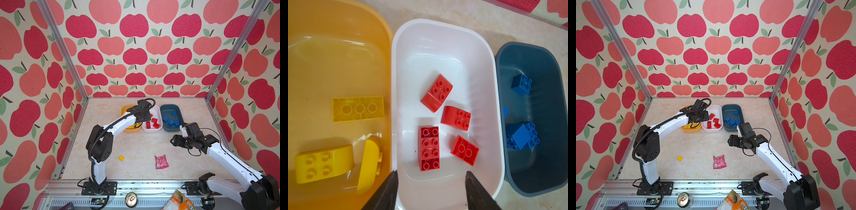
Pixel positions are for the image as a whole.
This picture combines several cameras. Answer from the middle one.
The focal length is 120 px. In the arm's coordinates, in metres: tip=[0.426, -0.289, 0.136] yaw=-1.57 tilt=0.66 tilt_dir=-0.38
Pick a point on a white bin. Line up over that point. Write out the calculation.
White bin: at (448, 38)
Going straight down, the gripper lands at: (410, 149)
Offset right in the image ≈ 0.051 m
Offset up in the image ≈ 0.169 m
Image right, in the arm's axes = (cos(yaw), sin(yaw)) = (cos(-1.57), sin(-1.57)) = (0.001, -1.000)
Image up, in the arm's axes = (-sin(yaw), cos(yaw)) = (1.000, 0.001)
Move = offset right × image right + offset up × image up = 0.051 × (0.001, -1.000) + 0.169 × (1.000, 0.001) = (0.169, -0.051) m
Target = tip + move = (0.426, -0.289) + (0.169, -0.051) = (0.595, -0.340) m
Distance to move = √(0.169² + (-0.051)²) = 0.177 m
Lined up before moving (within 0.02 m)? 0.177 ≥ 0.02, so no
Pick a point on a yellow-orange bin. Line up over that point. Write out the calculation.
Yellow-orange bin: at (315, 28)
Going straight down, the gripper lands at: (410, 149)
Offset right in the image ≈ -0.139 m
Offset up in the image ≈ 0.164 m
Image right, in the arm's axes = (cos(yaw), sin(yaw)) = (cos(-1.57), sin(-1.57)) = (0.001, -1.000)
Image up, in the arm's axes = (-sin(yaw), cos(yaw)) = (1.000, 0.001)
Move = offset right × image right + offset up × image up = -0.139 × (0.001, -1.000) + 0.164 × (1.000, 0.001) = (0.164, 0.139) m
Target = tip + move = (0.426, -0.289) + (0.164, 0.139) = (0.590, -0.150) m
Distance to move = √(0.164² + 0.139²) = 0.215 m
Lined up before moving (within 0.02 m)? 0.215 ≥ 0.02, so no
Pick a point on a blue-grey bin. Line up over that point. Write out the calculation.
Blue-grey bin: at (543, 170)
Going straight down, the gripper lands at: (410, 149)
Offset right in the image ≈ 0.271 m
Offset up in the image ≈ -0.049 m
Image right, in the arm's axes = (cos(yaw), sin(yaw)) = (cos(-1.57), sin(-1.57)) = (0.001, -1.000)
Image up, in the arm's axes = (-sin(yaw), cos(yaw)) = (1.000, 0.001)
Move = offset right × image right + offset up × image up = 0.271 × (0.001, -1.000) + (-0.049) × (1.000, 0.001) = (-0.049, -0.271) m
Target = tip + move = (0.426, -0.289) + (-0.049, -0.271) = (0.377, -0.560) m
Distance to move = √((-0.049)² + (-0.271)²) = 0.275 m
Lined up before moving (within 0.02 m)? 0.275 ≥ 0.02, so no
